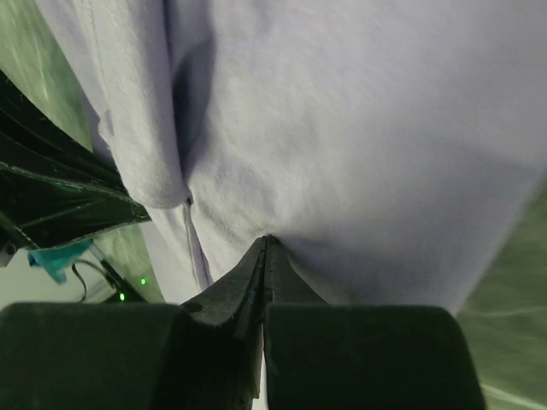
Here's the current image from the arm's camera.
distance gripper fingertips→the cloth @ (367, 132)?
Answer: 8 centimetres.
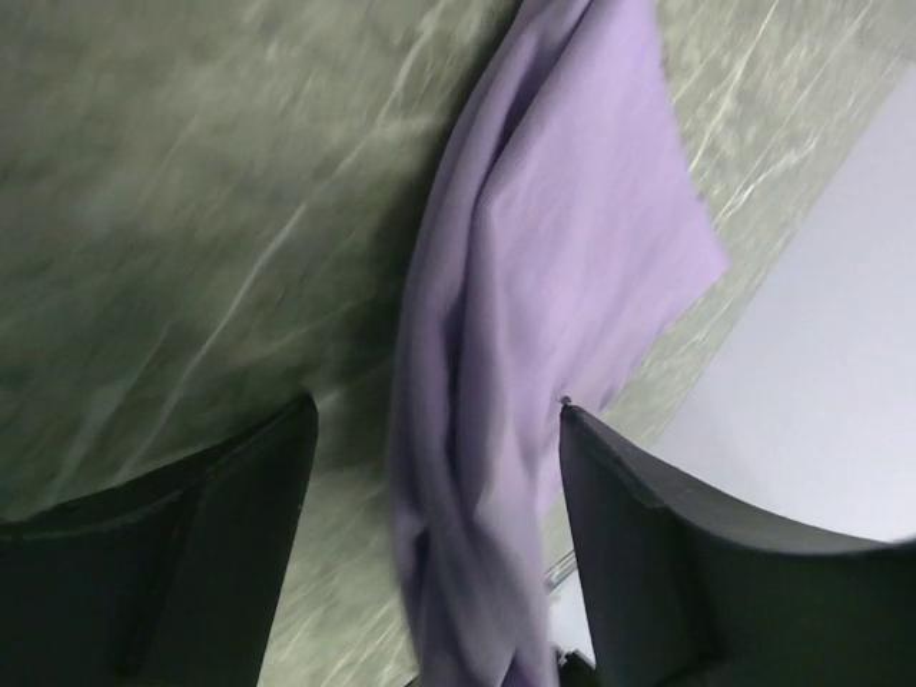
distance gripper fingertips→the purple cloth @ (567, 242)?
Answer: 6 centimetres.
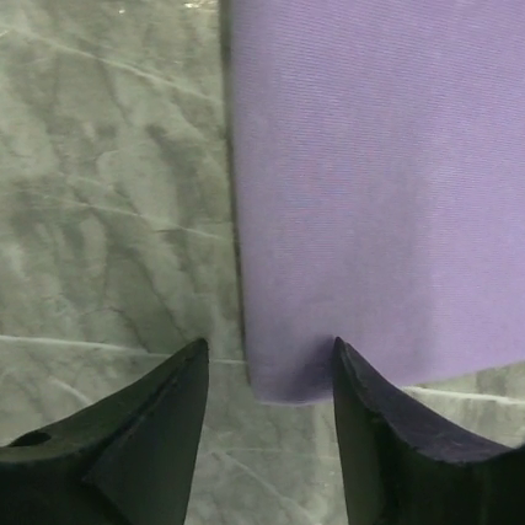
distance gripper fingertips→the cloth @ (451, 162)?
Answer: 8 centimetres.
